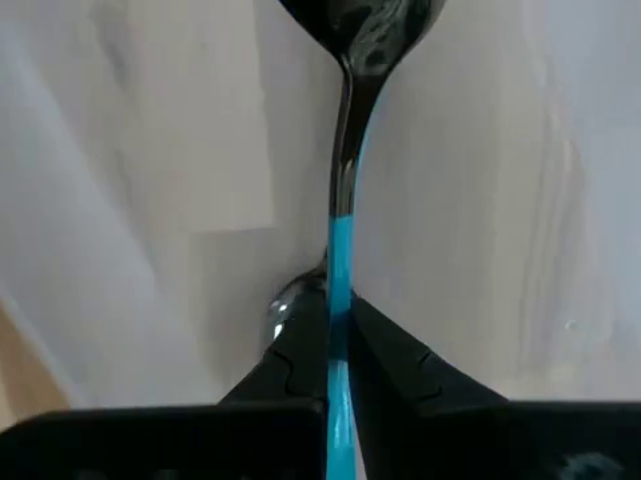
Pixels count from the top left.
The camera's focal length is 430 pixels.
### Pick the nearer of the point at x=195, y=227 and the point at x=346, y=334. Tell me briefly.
The point at x=346, y=334, by the look of it.

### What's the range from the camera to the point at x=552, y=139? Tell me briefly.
Looks like 0.168 m.

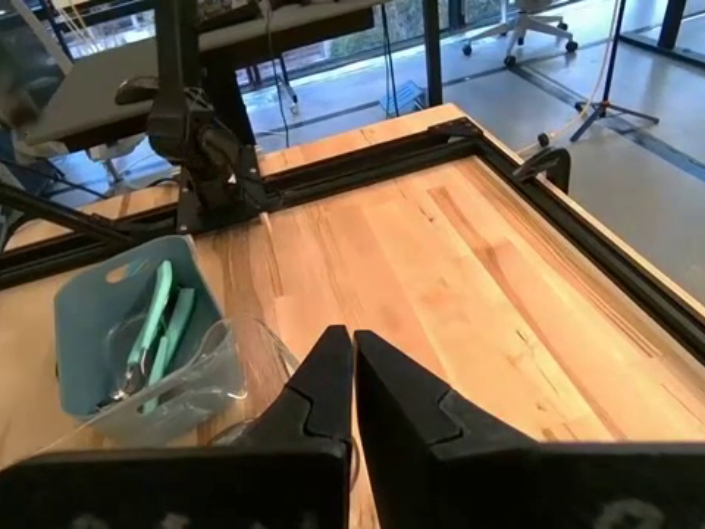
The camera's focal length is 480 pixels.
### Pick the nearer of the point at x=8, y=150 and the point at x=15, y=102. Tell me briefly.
The point at x=15, y=102, by the look of it.

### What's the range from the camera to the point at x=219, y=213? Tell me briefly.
Looks like 0.635 m.

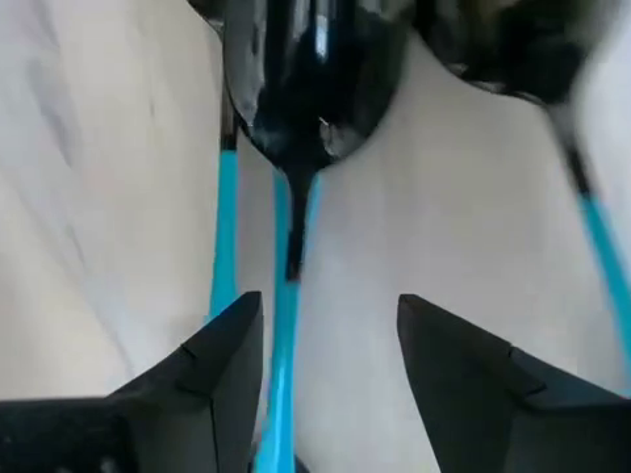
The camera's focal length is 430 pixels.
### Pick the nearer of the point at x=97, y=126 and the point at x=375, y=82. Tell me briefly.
The point at x=375, y=82, by the look of it.

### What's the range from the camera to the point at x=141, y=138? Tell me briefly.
Looks like 0.123 m.

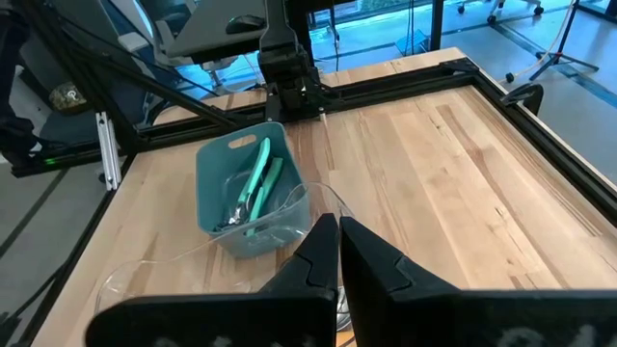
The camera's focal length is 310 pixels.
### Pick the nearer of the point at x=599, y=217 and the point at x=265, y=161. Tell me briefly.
The point at x=599, y=217, by the look of it.

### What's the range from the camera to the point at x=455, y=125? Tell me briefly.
Looks like 0.546 m.

